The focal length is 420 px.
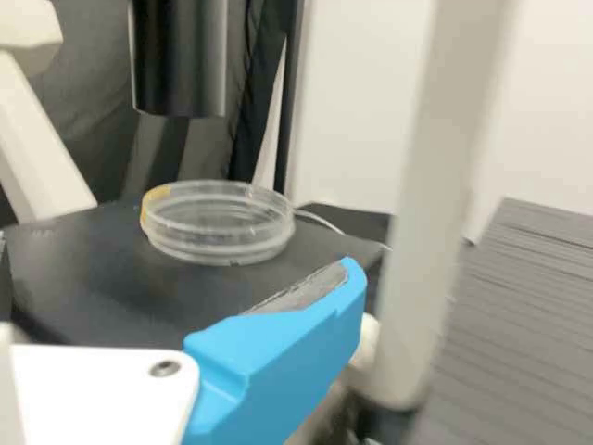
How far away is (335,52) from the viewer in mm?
938

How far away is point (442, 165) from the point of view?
0.145 meters

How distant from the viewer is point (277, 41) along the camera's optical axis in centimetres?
99.0

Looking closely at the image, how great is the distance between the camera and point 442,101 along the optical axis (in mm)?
139

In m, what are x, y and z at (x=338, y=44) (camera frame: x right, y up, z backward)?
(0.094, 0.392, -0.929)

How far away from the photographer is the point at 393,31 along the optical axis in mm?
860

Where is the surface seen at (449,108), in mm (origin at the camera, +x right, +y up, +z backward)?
(51, 38, -138)

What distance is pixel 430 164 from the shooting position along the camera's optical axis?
0.481 ft

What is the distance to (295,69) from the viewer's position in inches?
39.01

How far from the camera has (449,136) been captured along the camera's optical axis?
0.141 metres

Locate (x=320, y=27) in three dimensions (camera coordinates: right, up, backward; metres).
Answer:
(0.054, 0.436, -0.941)

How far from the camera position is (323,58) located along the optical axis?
0.958 metres
